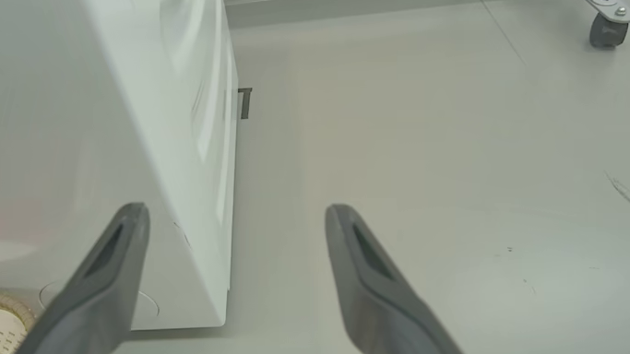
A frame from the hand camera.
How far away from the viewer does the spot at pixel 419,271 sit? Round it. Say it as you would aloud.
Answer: fifty centimetres
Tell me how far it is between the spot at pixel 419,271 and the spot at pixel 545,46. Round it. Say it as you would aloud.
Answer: forty-eight centimetres
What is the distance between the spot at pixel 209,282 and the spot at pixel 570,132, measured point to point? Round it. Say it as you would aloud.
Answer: fifty-one centimetres
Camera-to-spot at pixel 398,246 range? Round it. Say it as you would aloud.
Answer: fifty-two centimetres
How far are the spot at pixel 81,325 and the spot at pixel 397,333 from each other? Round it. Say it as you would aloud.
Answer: five centimetres
